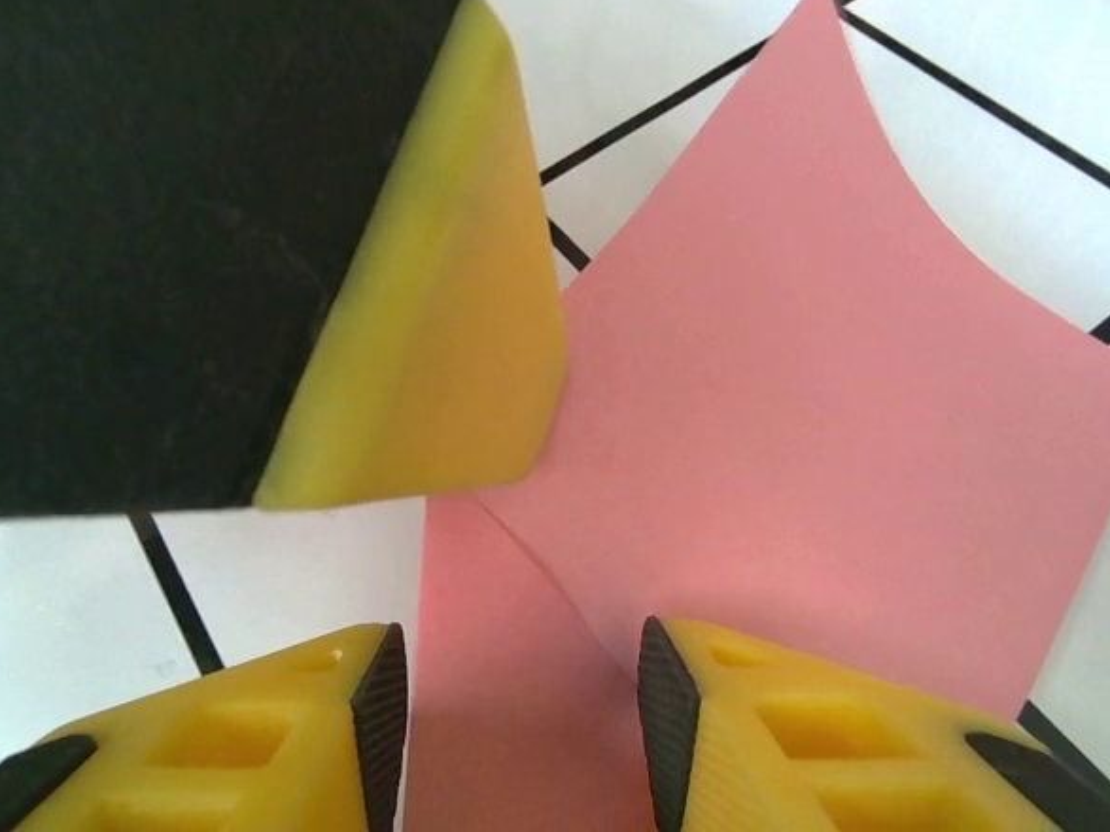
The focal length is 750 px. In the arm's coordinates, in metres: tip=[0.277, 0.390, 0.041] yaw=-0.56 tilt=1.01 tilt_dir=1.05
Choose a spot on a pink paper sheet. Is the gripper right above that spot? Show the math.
Pink paper sheet: at (831, 445)
Where the gripper would land: (536, 699)
Error right in the image ≈ 0.054 m
Error up in the image ≈ 0.041 m
Image right, in the arm's axes = (cos(yaw), sin(yaw)) = (cos(-0.56), sin(-0.56)) = (0.847, -0.531)
Image up, in the arm's axes = (-sin(yaw), cos(yaw)) = (0.531, 0.847)
Move = error right × image right + error up × image up = 0.054 × (0.847, -0.531) + 0.041 × (0.531, 0.847) = (0.068, 0.006) m
Target = tip + move = (0.277, 0.390) + (0.068, 0.006) = (0.345, 0.396) m
Distance to move = √(0.068² + 0.006²) = 0.068 m
Lined up (within 0.02 m)? 0.068 ≥ 0.02, so no
